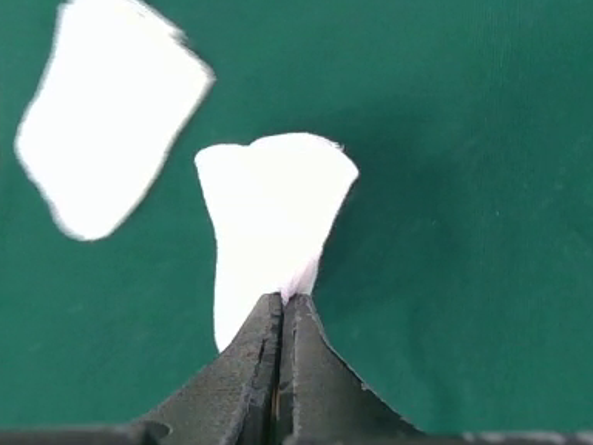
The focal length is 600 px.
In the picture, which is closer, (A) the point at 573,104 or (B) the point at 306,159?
(B) the point at 306,159

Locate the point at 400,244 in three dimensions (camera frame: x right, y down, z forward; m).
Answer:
(0.034, 0.007, 0.195)

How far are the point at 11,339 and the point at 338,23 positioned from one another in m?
0.170

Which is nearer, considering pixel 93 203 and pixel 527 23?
pixel 527 23

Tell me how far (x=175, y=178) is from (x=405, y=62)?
0.085 meters

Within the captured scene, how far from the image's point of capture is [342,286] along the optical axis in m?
0.203

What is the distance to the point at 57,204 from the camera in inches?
8.12

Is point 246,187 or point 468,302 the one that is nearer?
point 246,187

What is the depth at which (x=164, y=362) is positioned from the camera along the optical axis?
22.5 centimetres

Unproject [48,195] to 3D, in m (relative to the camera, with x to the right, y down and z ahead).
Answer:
(-0.084, -0.009, 0.208)

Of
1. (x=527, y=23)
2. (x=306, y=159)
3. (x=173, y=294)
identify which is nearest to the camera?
(x=306, y=159)

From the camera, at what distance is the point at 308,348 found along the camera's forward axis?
0.106 meters

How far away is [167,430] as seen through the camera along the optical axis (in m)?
0.072

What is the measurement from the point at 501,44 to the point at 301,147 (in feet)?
0.242

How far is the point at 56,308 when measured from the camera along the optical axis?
0.750 ft

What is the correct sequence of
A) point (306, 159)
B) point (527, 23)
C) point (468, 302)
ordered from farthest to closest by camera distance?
1. point (468, 302)
2. point (527, 23)
3. point (306, 159)

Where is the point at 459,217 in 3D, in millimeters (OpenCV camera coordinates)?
(52, -2, 189)

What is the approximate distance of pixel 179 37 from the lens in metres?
0.193

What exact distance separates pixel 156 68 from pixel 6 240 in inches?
3.50

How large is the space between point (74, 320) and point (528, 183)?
0.551 ft

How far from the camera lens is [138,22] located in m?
0.192

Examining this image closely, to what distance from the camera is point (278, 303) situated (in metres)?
0.135

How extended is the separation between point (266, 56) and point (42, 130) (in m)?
0.083
